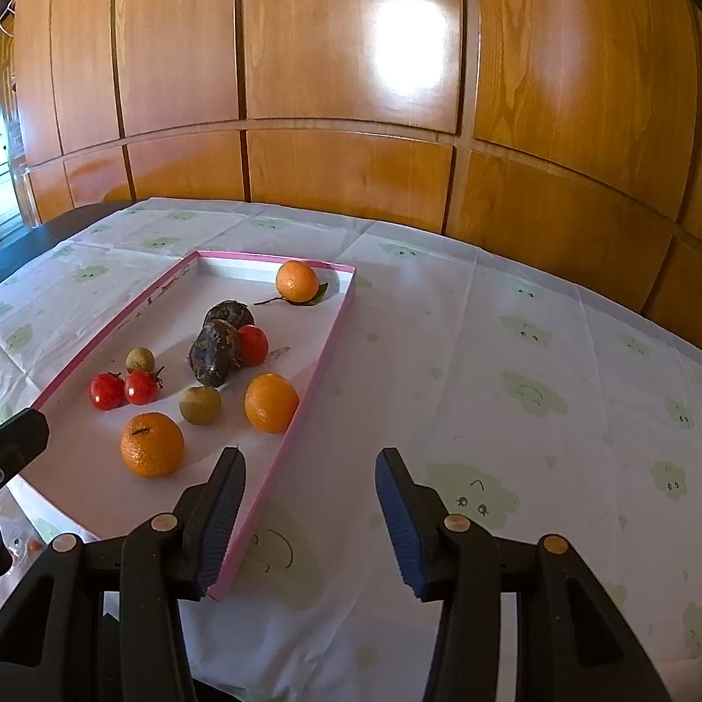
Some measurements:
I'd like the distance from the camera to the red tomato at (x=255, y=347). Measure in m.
0.253 metres
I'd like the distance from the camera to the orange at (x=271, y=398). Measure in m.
0.205 metres
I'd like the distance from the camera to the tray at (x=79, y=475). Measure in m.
0.190 metres
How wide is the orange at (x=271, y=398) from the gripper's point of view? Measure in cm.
3.2 centimetres
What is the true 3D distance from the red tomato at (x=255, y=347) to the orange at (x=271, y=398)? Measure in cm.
6.1 centimetres
